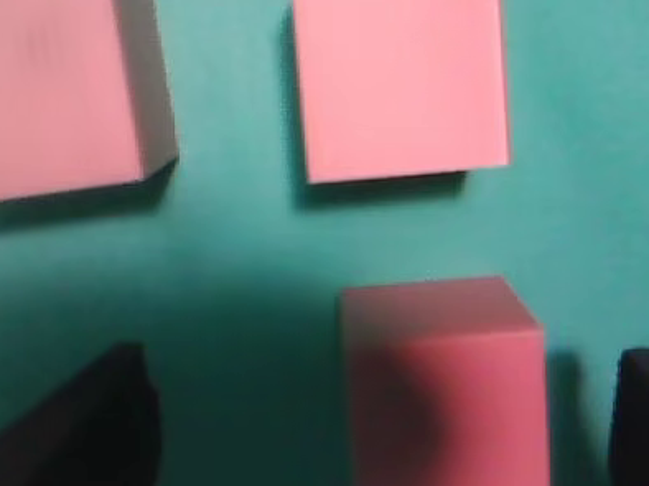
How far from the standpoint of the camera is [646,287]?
5.99 inches

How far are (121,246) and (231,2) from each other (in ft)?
0.159

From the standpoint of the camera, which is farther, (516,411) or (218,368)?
(218,368)

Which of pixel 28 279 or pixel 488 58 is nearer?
pixel 488 58

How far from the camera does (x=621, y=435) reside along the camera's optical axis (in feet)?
0.374

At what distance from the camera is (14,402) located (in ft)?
0.518

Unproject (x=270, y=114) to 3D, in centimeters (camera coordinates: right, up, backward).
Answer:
(-1.0, 2.3, -14.6)

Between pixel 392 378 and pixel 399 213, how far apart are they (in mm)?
36

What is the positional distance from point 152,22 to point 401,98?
49 mm

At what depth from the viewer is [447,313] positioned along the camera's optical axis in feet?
0.440

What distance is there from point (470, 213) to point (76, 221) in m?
0.071

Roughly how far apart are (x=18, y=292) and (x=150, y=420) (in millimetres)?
47

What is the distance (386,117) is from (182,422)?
7.5 cm

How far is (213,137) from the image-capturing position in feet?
0.481

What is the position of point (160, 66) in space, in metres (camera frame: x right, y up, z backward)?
(-0.028, 0.031, -0.140)

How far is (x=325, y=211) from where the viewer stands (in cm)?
14.9

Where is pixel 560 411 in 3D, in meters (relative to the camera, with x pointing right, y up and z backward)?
(0.046, -0.032, -0.158)

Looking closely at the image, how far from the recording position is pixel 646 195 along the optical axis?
14.8 cm

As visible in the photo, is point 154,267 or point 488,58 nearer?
point 488,58

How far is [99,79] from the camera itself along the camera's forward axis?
4.60 inches

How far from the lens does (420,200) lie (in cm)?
14.9
